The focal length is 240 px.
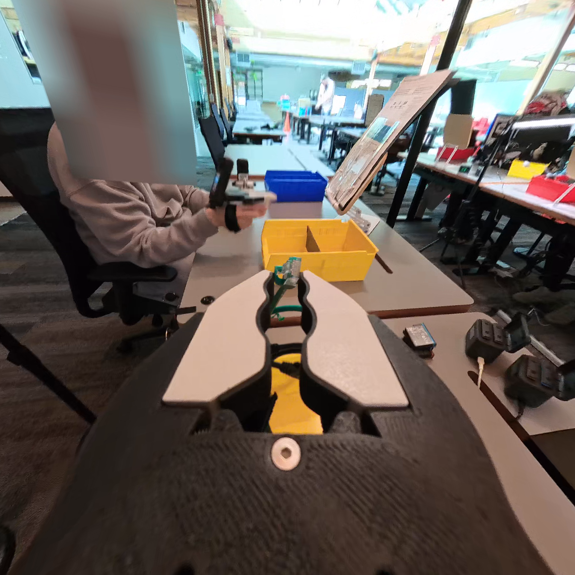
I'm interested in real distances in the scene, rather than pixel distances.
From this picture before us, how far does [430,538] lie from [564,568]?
46.3 centimetres

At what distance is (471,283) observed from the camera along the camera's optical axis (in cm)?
200.7

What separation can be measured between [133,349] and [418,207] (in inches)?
128.99

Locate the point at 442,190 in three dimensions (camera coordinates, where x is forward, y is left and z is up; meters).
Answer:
(2.786, -1.790, 1.122)

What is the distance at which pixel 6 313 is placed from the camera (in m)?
1.498

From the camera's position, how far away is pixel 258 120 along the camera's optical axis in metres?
4.304

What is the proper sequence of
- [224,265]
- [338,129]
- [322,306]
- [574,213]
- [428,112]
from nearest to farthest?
[322,306] < [224,265] < [428,112] < [574,213] < [338,129]

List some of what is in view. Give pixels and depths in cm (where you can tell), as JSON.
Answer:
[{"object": "green ethernet cord", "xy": [288, 270]}, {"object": "divided yellow bin", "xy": [317, 249]}, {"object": "seated person", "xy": [134, 217], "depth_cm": 64.6}, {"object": "blue bin", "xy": [295, 185], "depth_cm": 113.2}]

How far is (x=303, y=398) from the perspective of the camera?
7.8 cm

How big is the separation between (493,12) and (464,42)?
48.8 centimetres

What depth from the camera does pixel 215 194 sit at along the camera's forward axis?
1.974 ft

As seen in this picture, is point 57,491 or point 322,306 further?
point 57,491

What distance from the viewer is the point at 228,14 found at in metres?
4.636

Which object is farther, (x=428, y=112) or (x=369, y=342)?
(x=428, y=112)

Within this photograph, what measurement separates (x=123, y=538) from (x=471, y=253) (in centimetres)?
277.7

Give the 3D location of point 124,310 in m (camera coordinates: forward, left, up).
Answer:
(0.798, 0.540, -0.076)

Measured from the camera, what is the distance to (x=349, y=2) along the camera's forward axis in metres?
4.433

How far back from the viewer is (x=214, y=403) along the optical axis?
0.210 ft
